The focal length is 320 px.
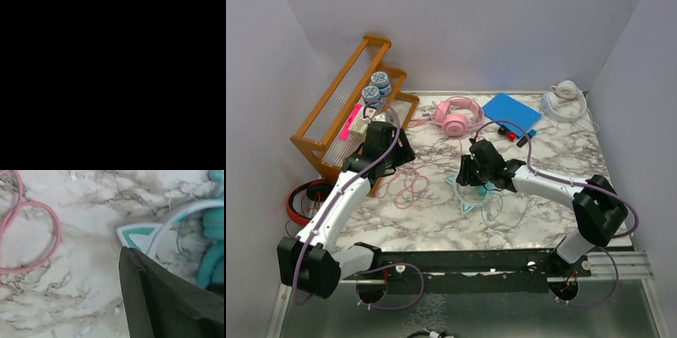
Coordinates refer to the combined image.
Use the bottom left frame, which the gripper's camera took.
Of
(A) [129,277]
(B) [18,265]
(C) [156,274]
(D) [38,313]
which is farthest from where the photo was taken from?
(D) [38,313]

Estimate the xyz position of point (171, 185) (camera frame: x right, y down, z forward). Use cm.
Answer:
(6.9, -8.1, 38.6)

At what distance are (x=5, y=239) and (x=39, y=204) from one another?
48 mm

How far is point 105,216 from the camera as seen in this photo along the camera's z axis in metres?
0.35

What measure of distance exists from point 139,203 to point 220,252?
112 mm

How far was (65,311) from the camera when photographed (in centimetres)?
35.1

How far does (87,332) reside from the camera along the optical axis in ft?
1.21

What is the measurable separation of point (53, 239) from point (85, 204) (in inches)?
1.99

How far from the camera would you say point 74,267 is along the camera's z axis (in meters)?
0.35

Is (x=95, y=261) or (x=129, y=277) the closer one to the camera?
(x=129, y=277)

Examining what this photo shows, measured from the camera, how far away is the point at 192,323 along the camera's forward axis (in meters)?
0.07

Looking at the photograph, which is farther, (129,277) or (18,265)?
(18,265)

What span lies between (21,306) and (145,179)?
0.632 feet

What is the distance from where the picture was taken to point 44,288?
334 millimetres

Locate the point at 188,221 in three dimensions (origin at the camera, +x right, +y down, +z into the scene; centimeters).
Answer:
(9.2, -4.1, 40.9)

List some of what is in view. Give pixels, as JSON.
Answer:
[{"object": "pink cable", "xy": [20, 188]}]

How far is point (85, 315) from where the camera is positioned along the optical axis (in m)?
0.36

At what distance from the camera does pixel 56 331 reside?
350 mm
